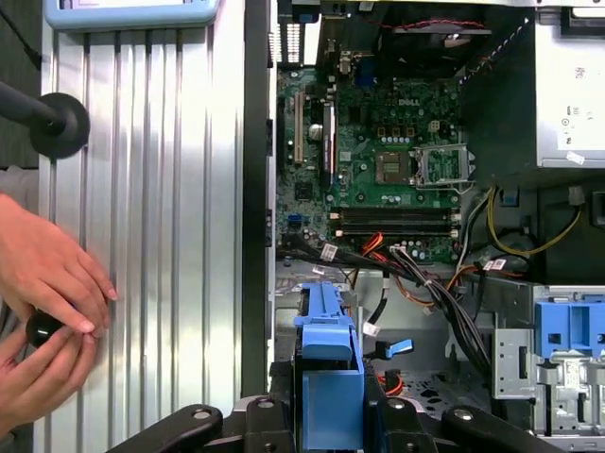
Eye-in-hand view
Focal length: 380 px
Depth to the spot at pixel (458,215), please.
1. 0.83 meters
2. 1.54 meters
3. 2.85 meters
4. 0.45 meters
4
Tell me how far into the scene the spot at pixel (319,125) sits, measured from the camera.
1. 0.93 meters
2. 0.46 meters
2
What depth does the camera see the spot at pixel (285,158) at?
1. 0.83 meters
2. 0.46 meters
2
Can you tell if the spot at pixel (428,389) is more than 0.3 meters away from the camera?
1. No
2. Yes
2
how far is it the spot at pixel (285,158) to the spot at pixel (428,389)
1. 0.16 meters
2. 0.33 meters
2
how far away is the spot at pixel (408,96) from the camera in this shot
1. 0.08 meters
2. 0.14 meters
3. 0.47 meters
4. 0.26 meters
3
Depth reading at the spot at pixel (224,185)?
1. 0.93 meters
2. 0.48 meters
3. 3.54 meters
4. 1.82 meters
2
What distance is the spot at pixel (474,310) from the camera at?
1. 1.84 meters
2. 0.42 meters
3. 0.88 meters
2
